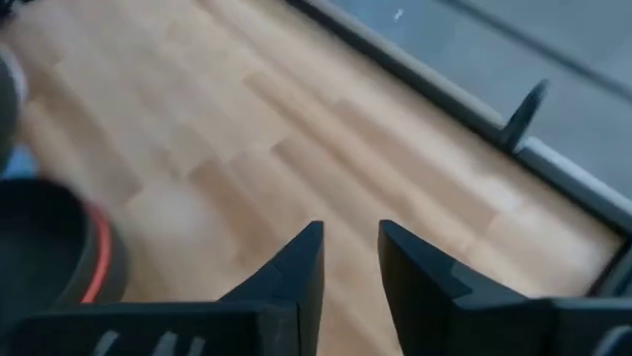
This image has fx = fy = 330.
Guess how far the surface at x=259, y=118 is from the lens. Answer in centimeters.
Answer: About 41.1 centimeters.
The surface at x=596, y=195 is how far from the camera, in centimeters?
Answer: About 32.3 centimeters.
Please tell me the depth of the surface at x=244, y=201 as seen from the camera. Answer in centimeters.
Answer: About 36.0 centimeters.
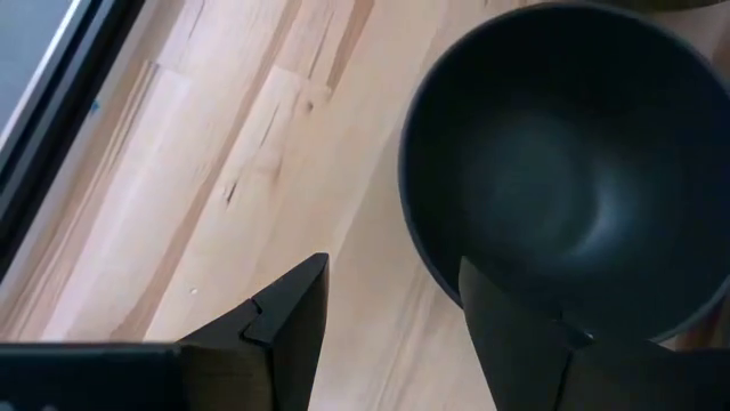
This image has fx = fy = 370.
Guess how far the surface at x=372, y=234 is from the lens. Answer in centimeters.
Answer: About 22.6 centimeters.
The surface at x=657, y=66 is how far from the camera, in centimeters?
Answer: About 17.1 centimeters.
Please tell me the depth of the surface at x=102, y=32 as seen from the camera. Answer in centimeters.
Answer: About 22.7 centimeters.
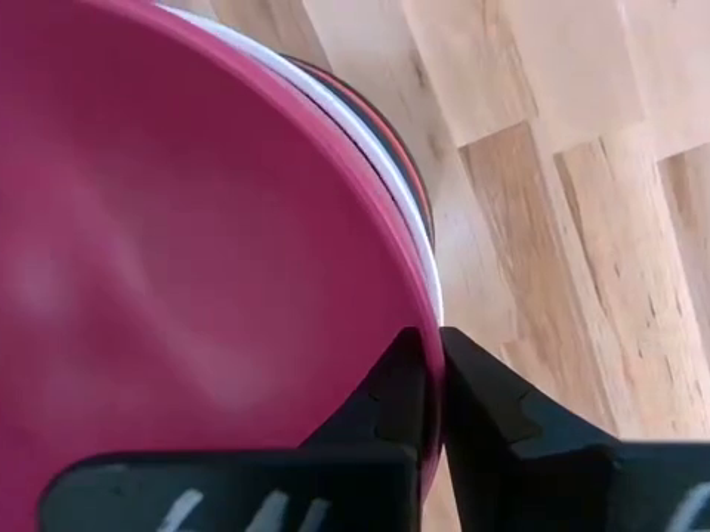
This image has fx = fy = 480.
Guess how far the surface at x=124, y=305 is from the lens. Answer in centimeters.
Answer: About 13.4 centimeters.
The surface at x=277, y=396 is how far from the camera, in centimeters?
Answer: About 13.2 centimeters.
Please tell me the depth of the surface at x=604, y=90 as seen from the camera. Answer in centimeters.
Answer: About 22.3 centimeters.
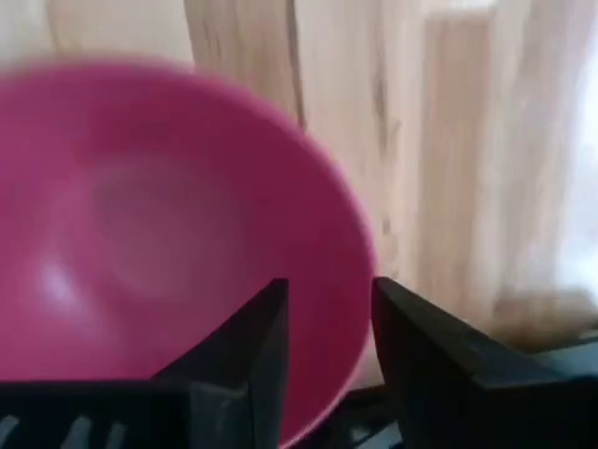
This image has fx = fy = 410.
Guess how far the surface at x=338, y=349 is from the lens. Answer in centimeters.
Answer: About 15.7 centimeters.
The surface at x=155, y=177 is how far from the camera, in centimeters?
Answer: About 17.6 centimeters.
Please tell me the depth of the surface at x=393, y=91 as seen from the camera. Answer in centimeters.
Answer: About 18.3 centimeters.
